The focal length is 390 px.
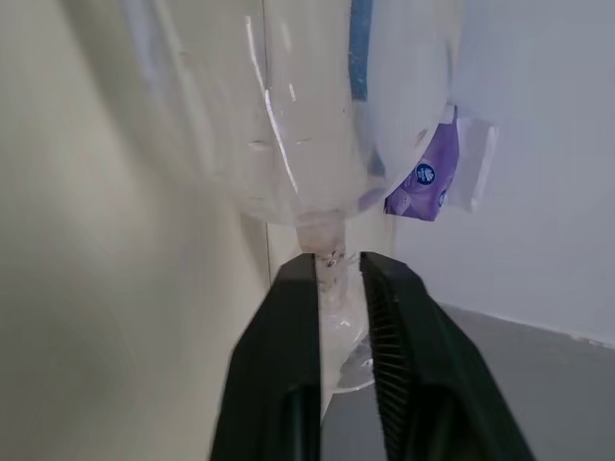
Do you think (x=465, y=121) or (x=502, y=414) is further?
(x=465, y=121)

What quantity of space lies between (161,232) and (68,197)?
0.024 m

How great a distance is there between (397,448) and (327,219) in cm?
5.1

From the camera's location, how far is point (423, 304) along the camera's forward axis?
0.072 m

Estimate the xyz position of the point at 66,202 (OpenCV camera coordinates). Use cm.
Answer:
(-4.6, -0.5, 7.3)

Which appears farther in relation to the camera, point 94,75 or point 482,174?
point 482,174

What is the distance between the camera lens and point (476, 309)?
58.9 cm

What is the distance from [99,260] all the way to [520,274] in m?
0.574

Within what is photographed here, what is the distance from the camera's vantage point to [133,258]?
0.087m

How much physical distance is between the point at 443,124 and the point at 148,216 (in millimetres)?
372

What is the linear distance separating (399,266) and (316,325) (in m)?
0.028

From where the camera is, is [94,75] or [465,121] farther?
[465,121]

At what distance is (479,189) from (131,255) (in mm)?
440

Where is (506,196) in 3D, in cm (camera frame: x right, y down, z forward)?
(25.4, -4.3, 50.0)

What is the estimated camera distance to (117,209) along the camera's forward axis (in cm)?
8.3

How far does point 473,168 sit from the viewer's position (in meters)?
0.444

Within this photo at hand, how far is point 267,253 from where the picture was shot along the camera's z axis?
142 mm

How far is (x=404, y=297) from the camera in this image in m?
0.073

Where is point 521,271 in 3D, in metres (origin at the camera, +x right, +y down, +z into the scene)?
(0.294, 0.057, 0.540)

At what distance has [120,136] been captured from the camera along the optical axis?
0.267 ft

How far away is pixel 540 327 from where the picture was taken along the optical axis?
565 millimetres
